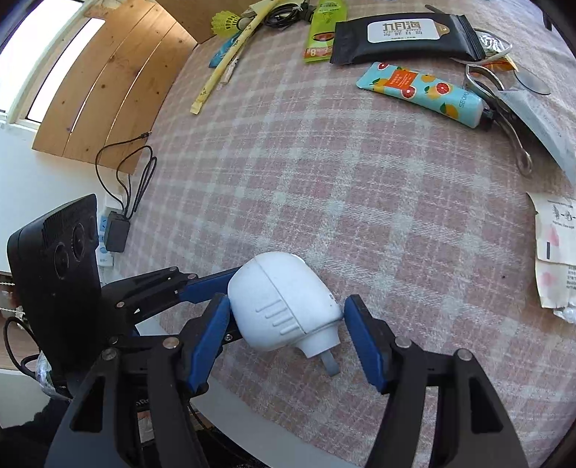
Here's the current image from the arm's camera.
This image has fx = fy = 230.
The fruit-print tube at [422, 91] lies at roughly 11.2 centimeters from the camera.
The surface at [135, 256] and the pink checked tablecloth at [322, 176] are 31.8 centimeters apart.
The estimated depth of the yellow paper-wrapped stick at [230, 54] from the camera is 24.2 centimeters.
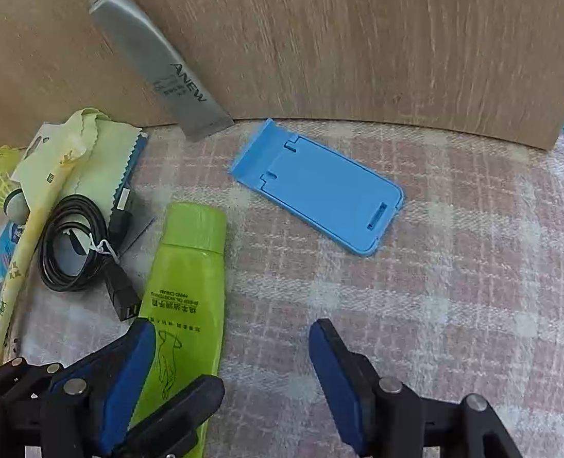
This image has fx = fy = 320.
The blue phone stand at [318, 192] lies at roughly 14.0 centimeters from the camera.
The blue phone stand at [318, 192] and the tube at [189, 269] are 6.5 centimeters apart.
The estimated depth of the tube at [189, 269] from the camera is 12.8 centimeters.
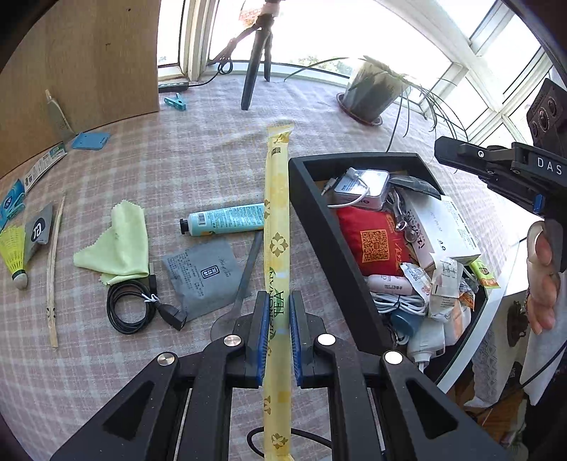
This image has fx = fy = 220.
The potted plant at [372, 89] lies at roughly 33.6 centimeters from the camera.
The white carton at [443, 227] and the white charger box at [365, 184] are 12.9 centimeters apart.
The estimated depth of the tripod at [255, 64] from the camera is 27.9 centimeters.
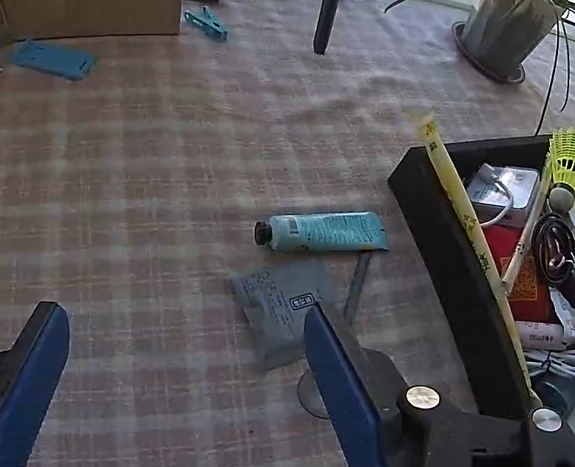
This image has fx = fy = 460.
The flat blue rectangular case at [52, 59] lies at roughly 36.1 centimeters from the camera.
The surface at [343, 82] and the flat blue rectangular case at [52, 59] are 29.7 centimeters apart.
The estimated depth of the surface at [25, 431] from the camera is 7.2 centimeters.
